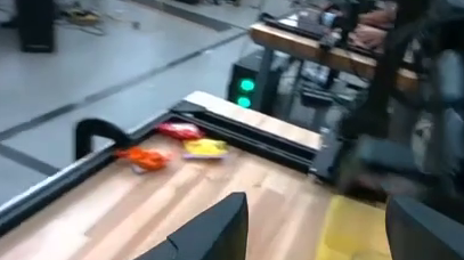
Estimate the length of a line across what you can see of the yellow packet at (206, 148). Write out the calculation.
Physical span: about 7.8 cm
Opposite edges: (185, 148), (227, 148)
Apparent span = 227 - 185 = 42 px
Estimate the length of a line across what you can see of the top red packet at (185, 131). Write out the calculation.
Physical span: about 8.0 cm
Opposite edges: (159, 131), (201, 131)
Apparent span = 201 - 159 = 42 px
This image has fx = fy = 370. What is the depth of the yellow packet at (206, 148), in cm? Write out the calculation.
Depth = focal length * physical span / apparent span = 370 * 7.8 / 42 = 68.7 cm
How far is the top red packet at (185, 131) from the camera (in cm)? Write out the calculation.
Depth = focal length * physical span / apparent span = 370 * 8.0 / 42 = 70.5 cm
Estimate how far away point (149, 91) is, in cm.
290.3
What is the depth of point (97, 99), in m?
2.602
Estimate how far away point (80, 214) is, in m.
0.500
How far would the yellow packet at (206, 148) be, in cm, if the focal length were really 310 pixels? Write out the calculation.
Depth = focal length * physical span / apparent span = 310 * 7.8 / 42 = 57.6 cm
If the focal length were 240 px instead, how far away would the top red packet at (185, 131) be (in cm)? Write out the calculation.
Depth = focal length * physical span / apparent span = 240 * 8.0 / 42 = 45.7 cm
